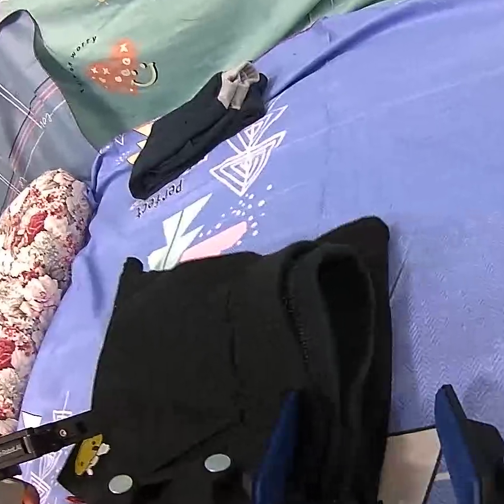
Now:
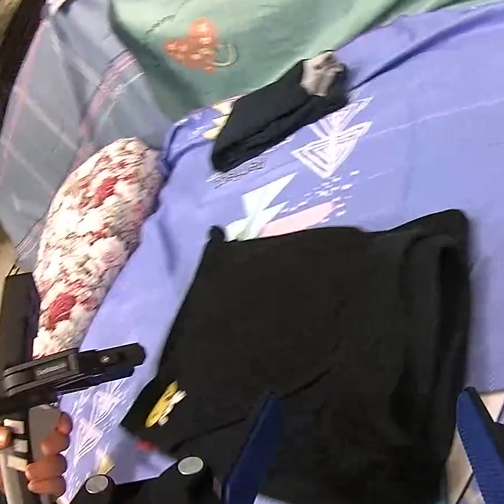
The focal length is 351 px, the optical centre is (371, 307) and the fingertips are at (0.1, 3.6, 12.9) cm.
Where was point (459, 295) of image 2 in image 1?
[361, 315]
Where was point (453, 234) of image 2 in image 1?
[354, 243]
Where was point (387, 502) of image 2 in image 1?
out of view
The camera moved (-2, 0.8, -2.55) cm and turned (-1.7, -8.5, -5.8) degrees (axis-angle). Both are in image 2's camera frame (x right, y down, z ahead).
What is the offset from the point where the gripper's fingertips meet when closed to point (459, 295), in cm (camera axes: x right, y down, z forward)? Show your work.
Match in image 1: (361, 315)
Lens distortion: too large to triangulate
Estimated depth ~ 19.0 cm
Right of the camera = (x - centre x) * depth / focal length = (459 - 371) * 19.0 / 351 = 4.8 cm
Down from the camera = (y - centre y) * depth / focal length = (295 - 307) * 19.0 / 351 = -0.6 cm
Offset = (right, down, depth) - fingertips = (4.8, -0.6, 19.0) - (0.1, 3.6, 12.9) = (4.7, -4.2, 6.1) cm
Between the fingers? no
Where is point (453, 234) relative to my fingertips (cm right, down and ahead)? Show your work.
Match in image 1: (354, 243)
Lens distortion: too large to triangulate
Estimated depth ~ 21.7 cm
Right of the camera ~ 5.2 cm
Down from the camera ~ -4.6 cm
Offset = (right, down, depth) - fingertips = (5.2, -4.6, 21.7) - (0.1, 3.6, 12.9) = (5.1, -8.2, 8.8) cm
Between the fingers? no
